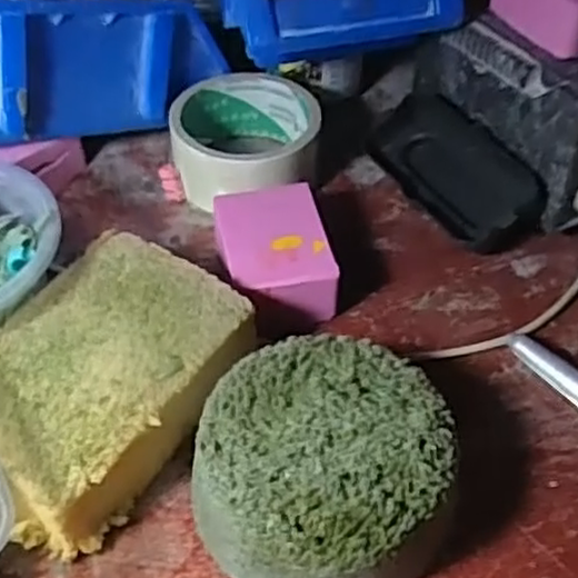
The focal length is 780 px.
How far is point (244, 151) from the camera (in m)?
0.438
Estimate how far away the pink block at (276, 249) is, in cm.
40.0
